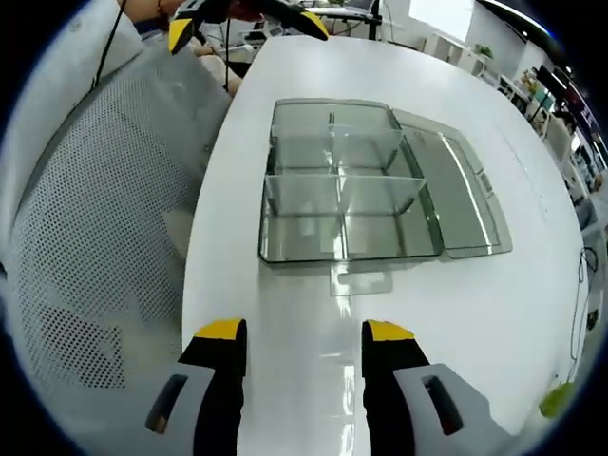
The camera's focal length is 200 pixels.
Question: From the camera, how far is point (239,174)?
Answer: About 0.191 m from the camera.

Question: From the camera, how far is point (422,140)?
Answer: About 0.174 m from the camera.

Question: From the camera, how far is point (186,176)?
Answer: About 0.199 m from the camera.

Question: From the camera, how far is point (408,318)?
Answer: About 0.134 m from the camera.

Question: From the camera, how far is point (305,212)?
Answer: About 0.170 m from the camera.

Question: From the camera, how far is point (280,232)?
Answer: About 0.163 m from the camera.

